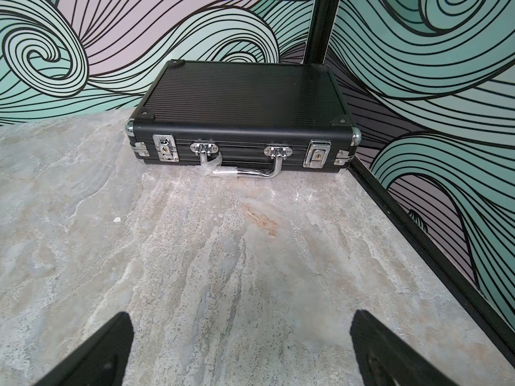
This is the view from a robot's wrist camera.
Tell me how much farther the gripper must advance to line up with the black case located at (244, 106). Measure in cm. 27.0
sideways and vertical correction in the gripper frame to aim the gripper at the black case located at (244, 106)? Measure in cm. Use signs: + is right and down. (1.3, -5.4)
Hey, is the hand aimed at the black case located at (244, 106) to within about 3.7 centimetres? Nope.
